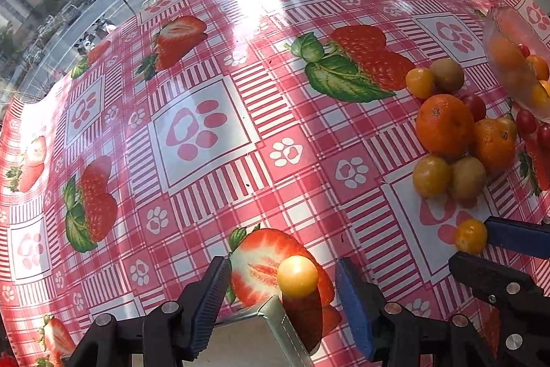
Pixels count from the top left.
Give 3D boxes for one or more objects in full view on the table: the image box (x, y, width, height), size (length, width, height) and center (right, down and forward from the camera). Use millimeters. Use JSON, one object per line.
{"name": "brown kiwi fruit", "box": [448, 156, 39, 45], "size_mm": [25, 24, 23], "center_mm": [113, -4, 110]}

